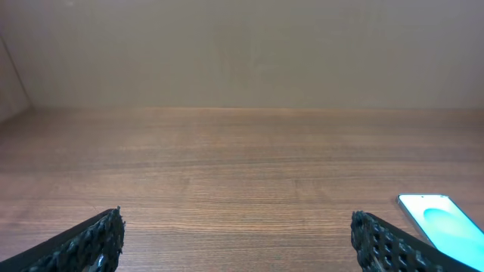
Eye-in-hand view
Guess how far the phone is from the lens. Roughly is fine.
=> 0.30 meters
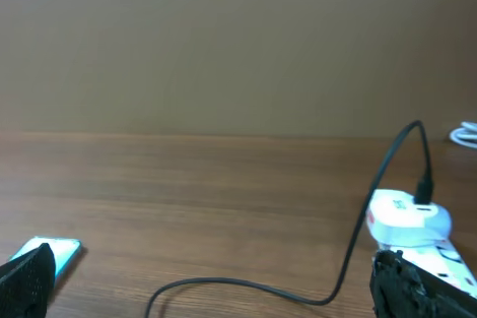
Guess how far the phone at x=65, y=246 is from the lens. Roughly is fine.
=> 0.37 meters
